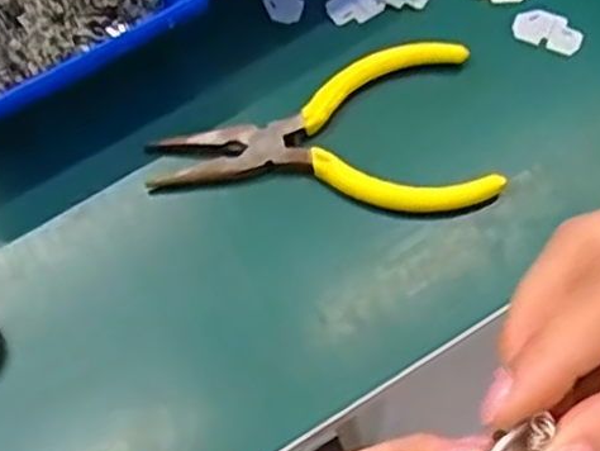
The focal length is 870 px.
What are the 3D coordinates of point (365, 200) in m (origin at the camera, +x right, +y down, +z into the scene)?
(0.023, -0.009, 0.307)

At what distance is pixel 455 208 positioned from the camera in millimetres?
306

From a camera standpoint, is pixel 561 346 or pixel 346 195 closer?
pixel 561 346

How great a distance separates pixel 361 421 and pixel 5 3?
0.295 meters

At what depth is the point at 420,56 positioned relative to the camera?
0.326 m

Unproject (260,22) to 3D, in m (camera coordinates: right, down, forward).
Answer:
(-0.016, -0.081, 0.342)

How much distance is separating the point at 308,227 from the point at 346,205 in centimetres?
1.6

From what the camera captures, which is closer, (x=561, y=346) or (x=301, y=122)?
(x=561, y=346)

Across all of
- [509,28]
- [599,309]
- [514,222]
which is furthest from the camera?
[509,28]

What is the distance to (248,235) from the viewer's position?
0.310 metres

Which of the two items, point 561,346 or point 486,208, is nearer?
point 561,346

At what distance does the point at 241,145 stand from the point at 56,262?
7.8 cm

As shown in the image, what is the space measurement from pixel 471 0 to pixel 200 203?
0.451 feet

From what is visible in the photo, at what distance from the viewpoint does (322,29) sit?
342mm

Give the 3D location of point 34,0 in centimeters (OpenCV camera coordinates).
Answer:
(-9.8, -8.3, 31.9)

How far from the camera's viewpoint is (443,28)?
1.120ft

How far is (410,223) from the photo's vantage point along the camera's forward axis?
304mm

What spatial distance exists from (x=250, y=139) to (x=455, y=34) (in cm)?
9.5

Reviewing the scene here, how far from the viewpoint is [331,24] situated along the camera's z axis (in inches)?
13.44

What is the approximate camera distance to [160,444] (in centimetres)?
28.2

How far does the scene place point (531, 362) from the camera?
7.76 inches

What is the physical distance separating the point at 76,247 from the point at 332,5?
0.449 feet

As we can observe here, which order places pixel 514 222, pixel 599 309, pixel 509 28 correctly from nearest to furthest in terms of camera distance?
pixel 599 309 → pixel 514 222 → pixel 509 28
